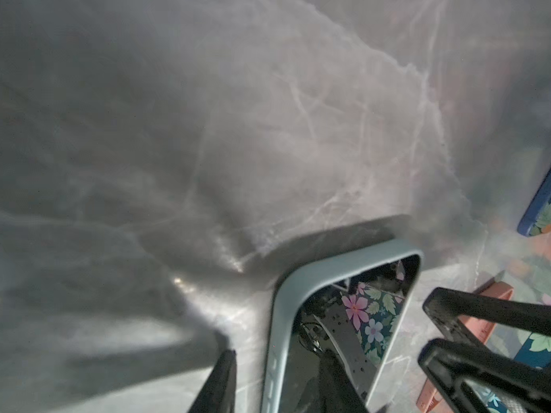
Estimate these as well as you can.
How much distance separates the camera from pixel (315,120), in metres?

0.08 meters

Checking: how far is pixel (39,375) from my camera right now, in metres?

0.07 meters

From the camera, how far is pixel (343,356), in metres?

0.11 meters

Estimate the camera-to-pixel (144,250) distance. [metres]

0.07 meters

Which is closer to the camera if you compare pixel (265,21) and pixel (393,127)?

pixel (265,21)

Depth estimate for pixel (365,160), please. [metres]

0.09 meters

